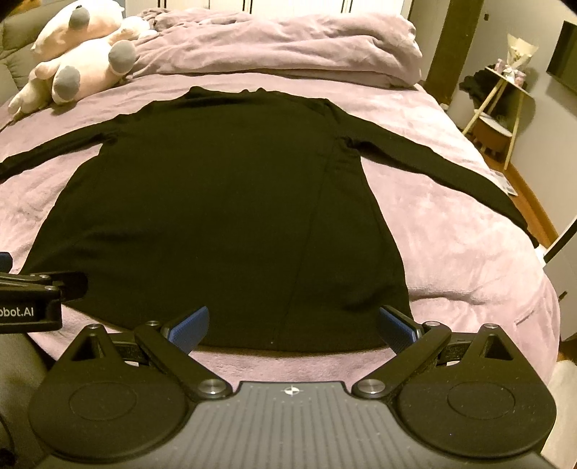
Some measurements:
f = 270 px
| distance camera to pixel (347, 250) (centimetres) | 27 |
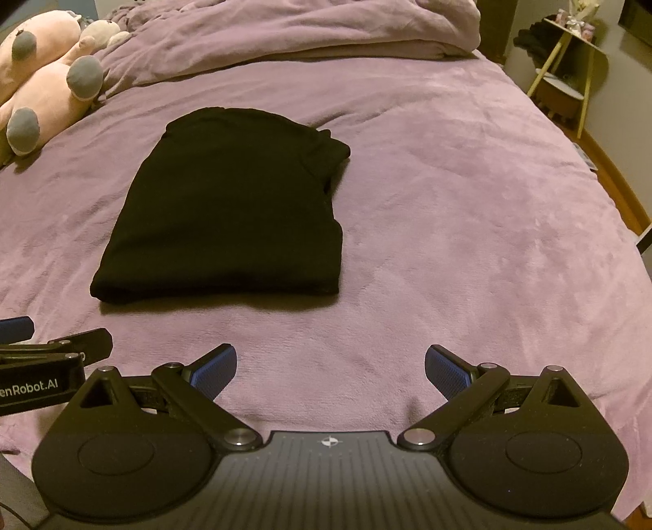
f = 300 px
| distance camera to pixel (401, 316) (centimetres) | 22 |
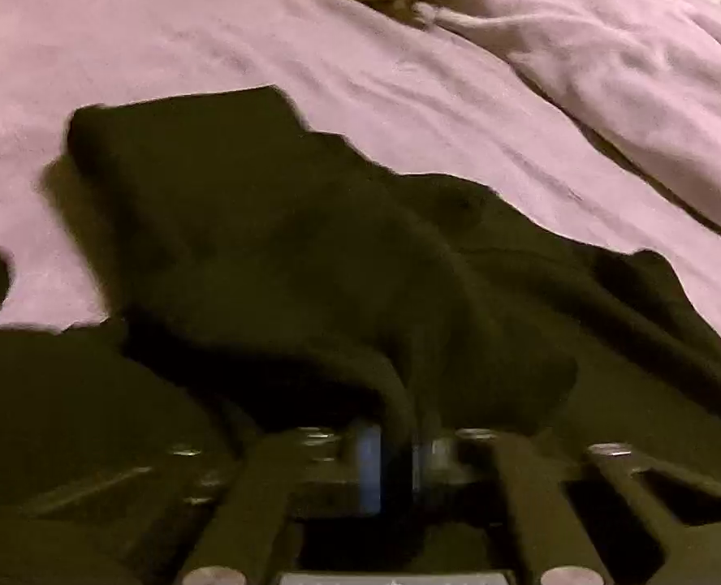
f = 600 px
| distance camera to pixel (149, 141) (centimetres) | 20 |
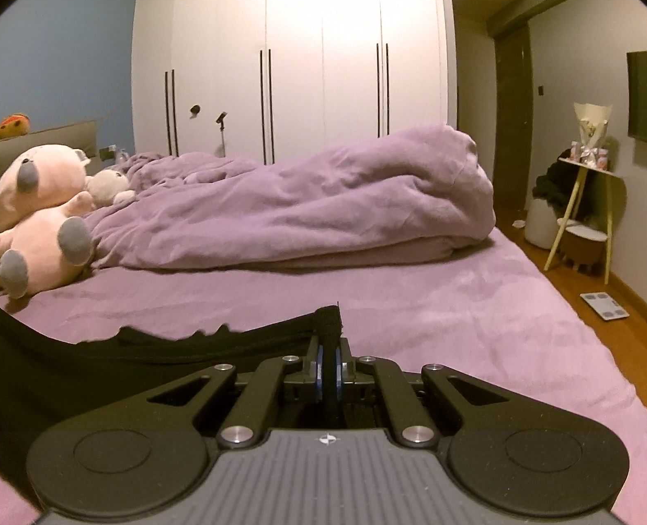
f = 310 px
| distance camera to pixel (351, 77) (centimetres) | 178 |
